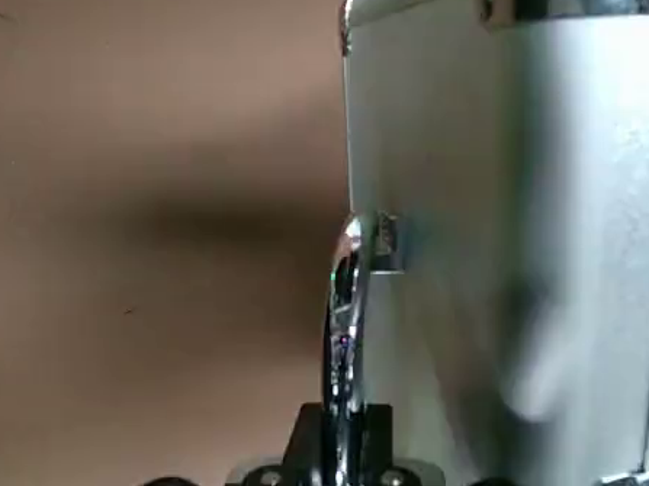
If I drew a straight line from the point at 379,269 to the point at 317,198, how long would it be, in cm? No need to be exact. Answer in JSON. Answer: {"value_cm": 22}
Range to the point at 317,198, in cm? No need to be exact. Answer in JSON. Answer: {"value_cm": 38}
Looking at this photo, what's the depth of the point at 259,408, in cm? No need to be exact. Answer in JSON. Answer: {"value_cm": 43}
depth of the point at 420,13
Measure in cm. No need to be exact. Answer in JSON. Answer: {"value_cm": 13}
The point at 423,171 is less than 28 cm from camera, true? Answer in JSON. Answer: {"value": true}
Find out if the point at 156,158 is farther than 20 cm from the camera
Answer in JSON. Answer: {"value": true}
